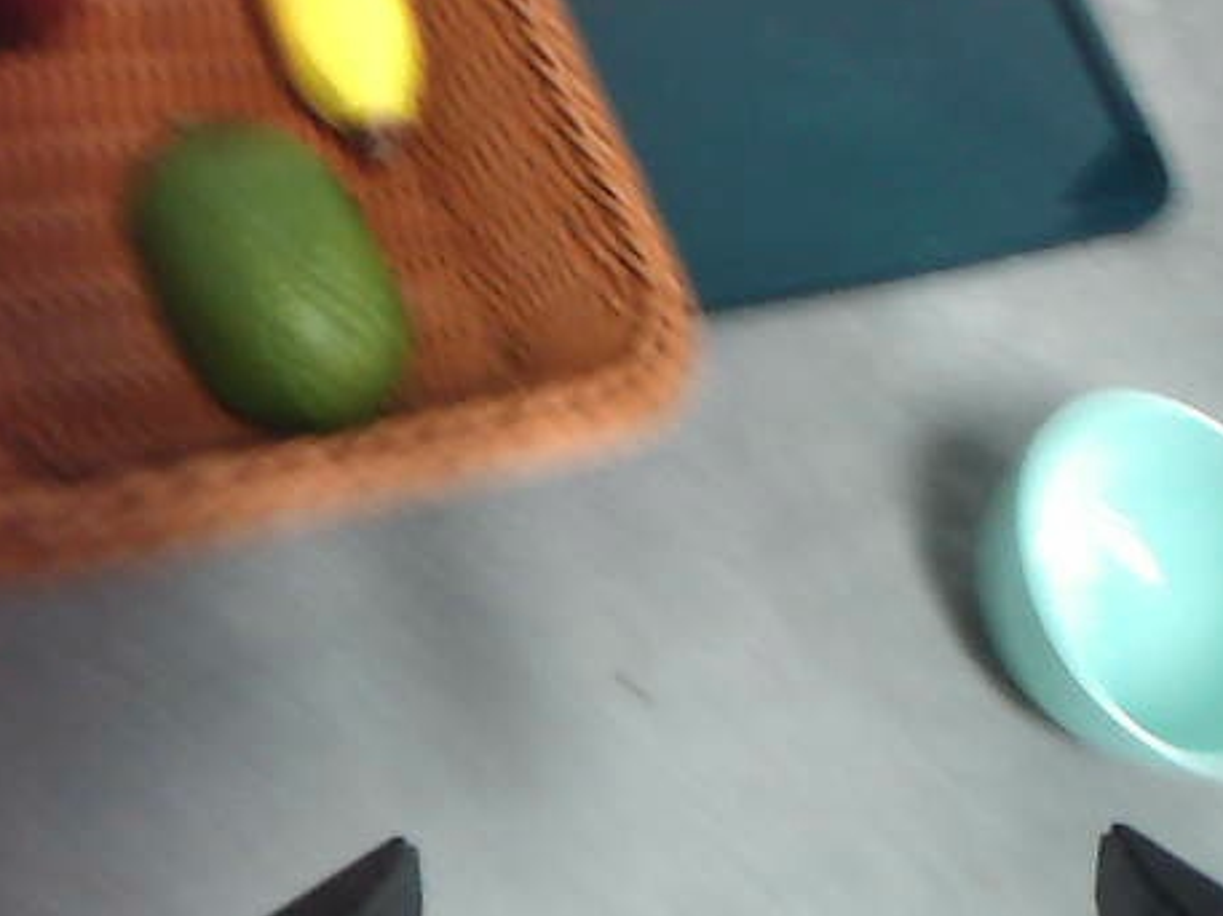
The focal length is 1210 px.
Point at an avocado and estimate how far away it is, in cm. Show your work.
Position in the image: (276, 274)
Edge pixels: (188, 126), (348, 426)
Size in pixels = sqrt((348 - 188)**2 + (426 - 126)**2) = 340 px
Actual size ~ 7.9 cm
Depth = focal length * actual size / size in pixels = 1210 * 7.9 / 340 = 28.1 cm
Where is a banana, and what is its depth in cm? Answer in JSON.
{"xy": [338, 20], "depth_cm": 32.7}
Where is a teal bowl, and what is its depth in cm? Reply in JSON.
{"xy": [1168, 582], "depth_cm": 43.8}
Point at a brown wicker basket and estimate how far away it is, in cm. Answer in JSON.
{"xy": [611, 253], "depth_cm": 32.8}
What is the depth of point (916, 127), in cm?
46.7
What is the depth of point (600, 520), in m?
0.36
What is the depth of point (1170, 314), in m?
0.50
